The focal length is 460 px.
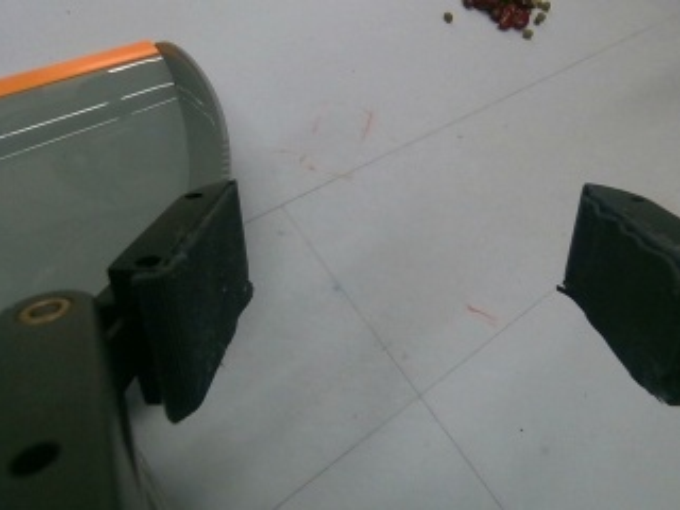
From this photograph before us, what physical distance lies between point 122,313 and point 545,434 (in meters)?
0.14

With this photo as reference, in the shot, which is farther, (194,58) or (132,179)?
(194,58)

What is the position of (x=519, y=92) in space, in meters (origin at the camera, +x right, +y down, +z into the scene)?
(0.097, -0.087, 0.240)

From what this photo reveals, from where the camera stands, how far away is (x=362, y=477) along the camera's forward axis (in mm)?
146

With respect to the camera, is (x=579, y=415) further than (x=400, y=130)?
No

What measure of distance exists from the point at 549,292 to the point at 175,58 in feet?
0.64

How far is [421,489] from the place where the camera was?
14.6 centimetres

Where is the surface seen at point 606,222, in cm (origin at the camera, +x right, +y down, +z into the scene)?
(5.5, -0.7, 8.9)

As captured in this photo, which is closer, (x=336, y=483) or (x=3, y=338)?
(x=3, y=338)

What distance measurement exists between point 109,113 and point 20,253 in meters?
0.07

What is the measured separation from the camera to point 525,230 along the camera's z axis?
0.20m

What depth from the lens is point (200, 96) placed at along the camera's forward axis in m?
0.21

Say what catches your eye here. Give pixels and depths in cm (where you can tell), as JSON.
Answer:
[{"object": "dustpan", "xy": [37, 168], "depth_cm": 18.9}, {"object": "beans", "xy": [504, 9]}]

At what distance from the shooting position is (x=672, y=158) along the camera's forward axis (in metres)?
0.23

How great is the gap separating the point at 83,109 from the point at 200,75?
0.167 ft

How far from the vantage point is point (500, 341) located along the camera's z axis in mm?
172

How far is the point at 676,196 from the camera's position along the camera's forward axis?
0.22m

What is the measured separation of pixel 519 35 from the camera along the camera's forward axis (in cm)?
26.3
